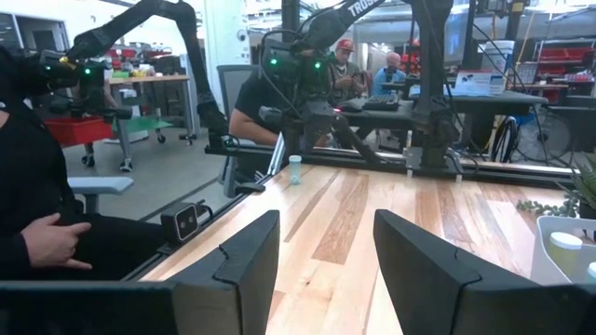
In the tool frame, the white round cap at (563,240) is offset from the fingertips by 27.2 cm right, 12.8 cm down and 17.8 cm forward.
